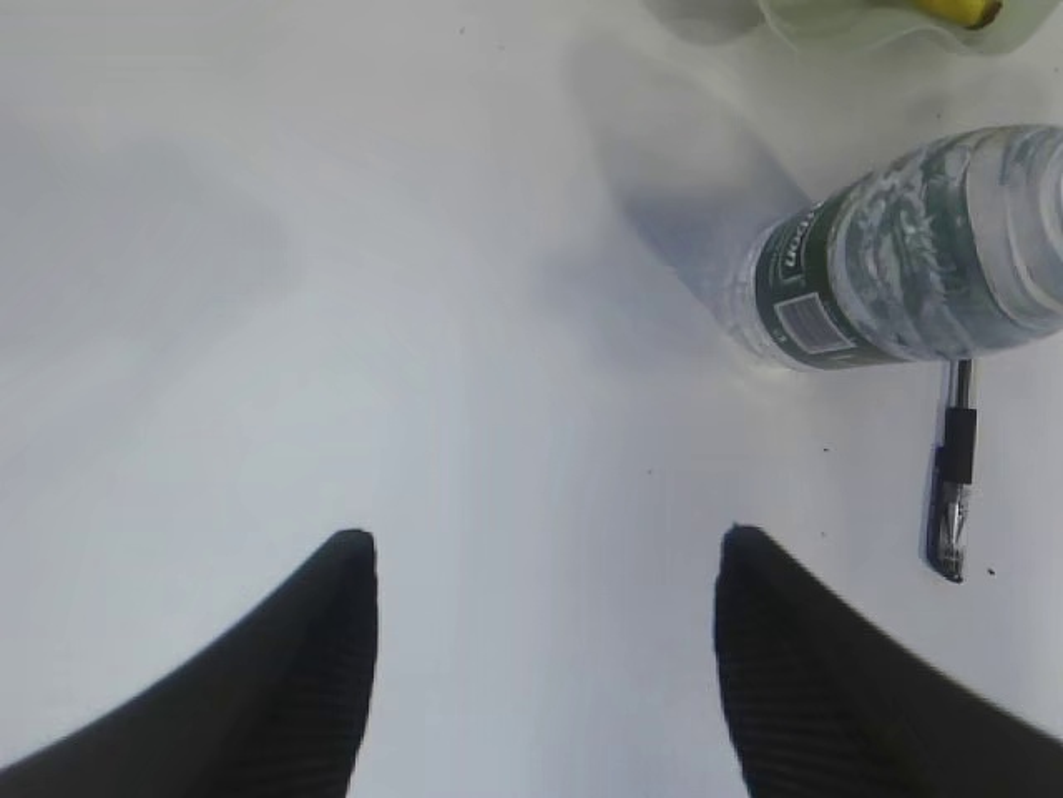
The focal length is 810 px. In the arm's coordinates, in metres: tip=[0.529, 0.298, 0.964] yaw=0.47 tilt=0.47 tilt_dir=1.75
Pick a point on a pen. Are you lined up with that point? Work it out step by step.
Pen: at (954, 464)
Spot straight below the gripper: (466, 498)
Offset right in the picture ~ 0.193 m
Offset up in the picture ~ 0.014 m
Picture right, in the arm's axes = (cos(yaw), sin(yaw)) = (cos(0.47), sin(0.47)) = (0.892, 0.453)
Picture up, in the arm's axes = (-sin(yaw), cos(yaw)) = (-0.453, 0.892)
Move = offset right * picture right + offset up * picture up = 0.193 * (0.892, 0.453) + 0.014 * (-0.453, 0.892) = (0.166, 0.100) m
Target = tip + move = (0.529, 0.298) + (0.166, 0.100) = (0.695, 0.398) m
Distance to move = sqrt(0.166**2 + 0.100**2) = 0.194 m
Lined up (within 0.02 m)? 0.194 >= 0.02, so no
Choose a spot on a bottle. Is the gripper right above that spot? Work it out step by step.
Bottle: at (932, 261)
Spot straight below the gripper: (466, 498)
Offset right in the picture ~ 0.107 m
Offset up in the picture ~ 0.068 m
Picture right, in the arm's axes = (cos(yaw), sin(yaw)) = (cos(0.47), sin(0.47)) = (0.892, 0.453)
Picture up, in the arm's axes = (-sin(yaw), cos(yaw)) = (-0.453, 0.892)
Move = offset right * picture right + offset up * picture up = 0.107 * (0.892, 0.453) + 0.068 * (-0.453, 0.892) = (0.065, 0.109) m
Target = tip + move = (0.529, 0.298) + (0.065, 0.109) = (0.594, 0.407) m
Distance to move = sqrt(0.065**2 + 0.109**2) = 0.127 m
Lined up (within 0.02 m)? 0.127 >= 0.02, so no
